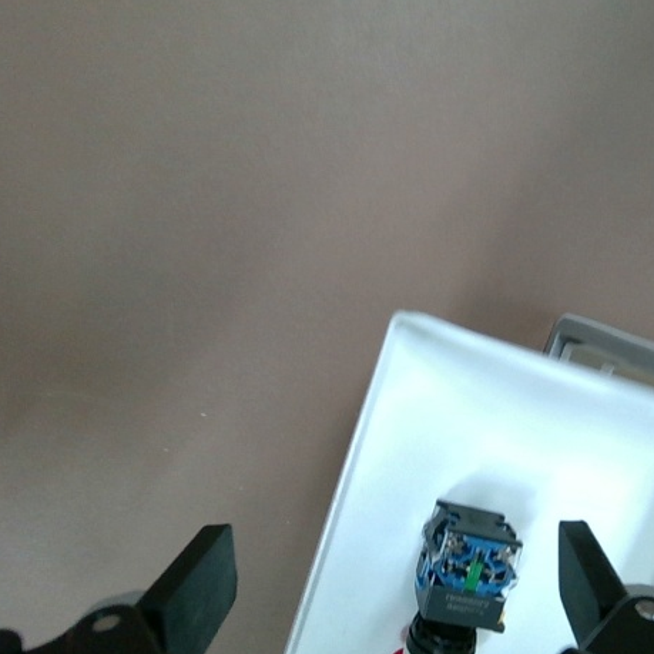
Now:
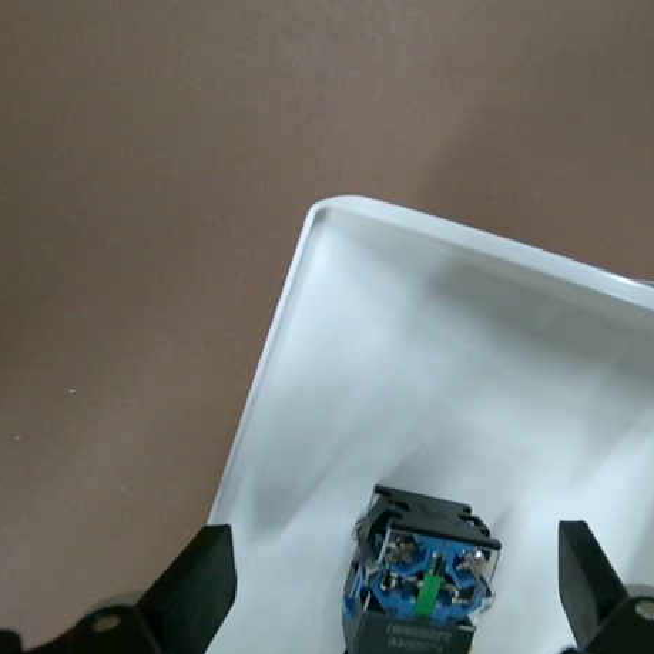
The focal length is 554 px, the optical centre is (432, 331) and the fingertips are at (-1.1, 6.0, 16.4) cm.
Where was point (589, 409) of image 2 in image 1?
[591, 450]
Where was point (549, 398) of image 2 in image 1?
[559, 442]
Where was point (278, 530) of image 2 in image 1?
[370, 529]
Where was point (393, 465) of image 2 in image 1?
[450, 485]
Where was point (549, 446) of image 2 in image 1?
[563, 473]
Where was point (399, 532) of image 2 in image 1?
[453, 534]
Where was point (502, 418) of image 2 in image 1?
[525, 456]
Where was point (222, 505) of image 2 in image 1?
[336, 513]
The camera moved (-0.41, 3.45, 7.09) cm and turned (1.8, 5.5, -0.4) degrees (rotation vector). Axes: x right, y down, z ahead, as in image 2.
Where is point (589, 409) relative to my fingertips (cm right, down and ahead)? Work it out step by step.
In image 1: (591, 450)
Lens distortion: small
Without the rotation = (591, 450) rotated by (-1.8, -5.5, 0.4) degrees = (535, 466)
Disparity in y = 466 − 409 = 57 px
Pixels from centre = 466 − 331 = 135 px
Depth = (focal length × move down − pixels from centre × move ahead) ÷ disparity = (554 × 3.45 − 135 × 7.09) ÷ 57 = (1911.3 − 957.15) ÷ 57 = 954.15 ÷ 57 = 16.7 cm
Right of the camera = (x − centre x) × depth ÷ focal length = (589 − 432) × 16.7 ÷ 554 = 4.7 cm
Down from the camera = (y − centre y) × depth ÷ focal length = (409 − 331) × 16.7 ÷ 554 = 2.4 cm
Offset = (right, down, depth) − fingertips = (4.7, 2.4, 16.7) − (-1.1, 6.0, 16.4) = (5.8, -3.6, 0.3) cm
Would the fingertips close on that exact spot? no
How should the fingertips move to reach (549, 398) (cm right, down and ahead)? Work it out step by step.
In image 1: (559, 442)
Lens distortion: small
Without the rotation = (559, 442) rotated by (-1.8, -5.5, 0.4) degrees = (504, 459)
Disparity in y = 459 − 398 = 61 px
Pixels from centre = 459 − 331 = 128 px
Depth = (focal length × move down − pixels from centre × move ahead) ÷ disparity = (554 × 3.45 − 128 × 7.09) ÷ 61 = (1911.3 − 907.52) ÷ 61 = 1003.78 ÷ 61 = 16.5 cm
Right of the camera = (x − centre x) × depth ÷ focal length = (549 − 432) × 16.5 ÷ 554 = 3.5 cm
Down from the camera = (y − centre y) × depth ÷ focal length = (398 − 331) × 16.5 ÷ 554 = 2.0 cm
Offset = (right, down, depth) − fingertips = (3.5, 2.0, 16.5) − (-1.1, 6.0, 16.4) = (4.6, -4.0, 0.1) cm
Would the fingertips close on that exact spot? no
